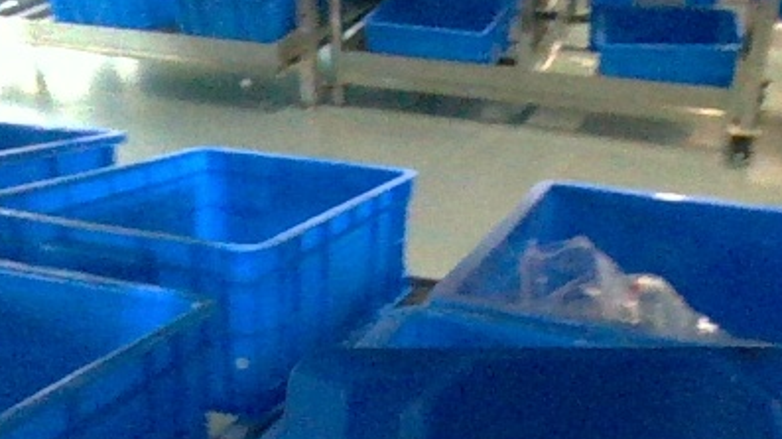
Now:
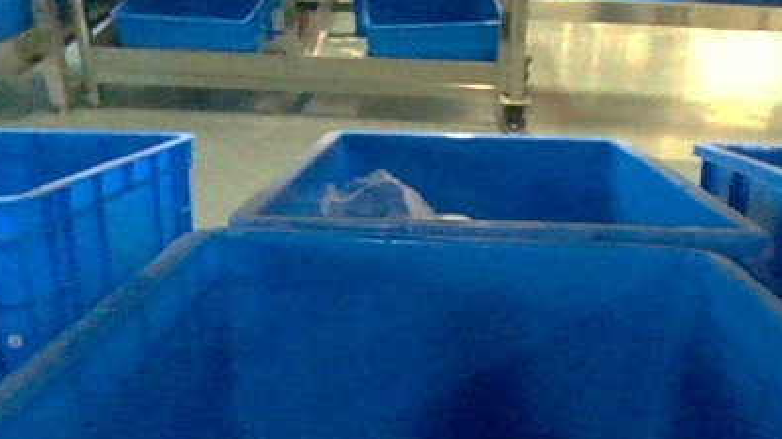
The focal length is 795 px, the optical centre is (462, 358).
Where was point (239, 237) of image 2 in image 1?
[436, 317]
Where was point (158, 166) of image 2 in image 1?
[380, 204]
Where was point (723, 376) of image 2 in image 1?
out of view
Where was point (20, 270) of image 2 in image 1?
[254, 308]
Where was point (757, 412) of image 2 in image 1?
out of view
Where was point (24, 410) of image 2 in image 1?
out of view
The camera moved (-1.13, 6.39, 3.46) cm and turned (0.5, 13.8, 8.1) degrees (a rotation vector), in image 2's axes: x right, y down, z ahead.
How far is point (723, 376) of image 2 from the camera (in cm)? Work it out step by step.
Match in image 1: out of view, so can't triangulate
Depth by eye ≈ 43.3 cm
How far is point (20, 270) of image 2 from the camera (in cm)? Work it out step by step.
Match in image 1: (254, 308)
Lens distortion: small
With the camera's turn undone = (254, 308) rotated by (-0.5, -13.8, -8.1) degrees = (27, 358)
Parallax in y = 358 − 270 = 88 px
Pixels from centre = 358 − 358 = 0 px
Depth = (focal length × move down − pixels from centre × move ahead) ÷ parallax = (795 × 6.39 − 0 × 3.46) ÷ 88 = (5080.05 − 0) ÷ 88 = 5080.05 ÷ 88 = 57.7 cm
